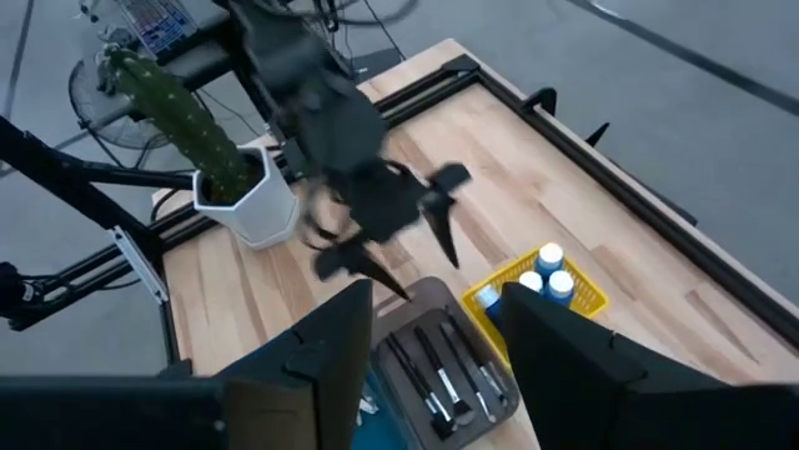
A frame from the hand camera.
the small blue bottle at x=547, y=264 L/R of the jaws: Right
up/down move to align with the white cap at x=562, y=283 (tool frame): 0.17 m down
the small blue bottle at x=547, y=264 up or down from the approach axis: Down
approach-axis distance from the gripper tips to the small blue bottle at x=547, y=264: 0.35 m
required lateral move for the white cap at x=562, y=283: Right
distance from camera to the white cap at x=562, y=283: 0.48 m
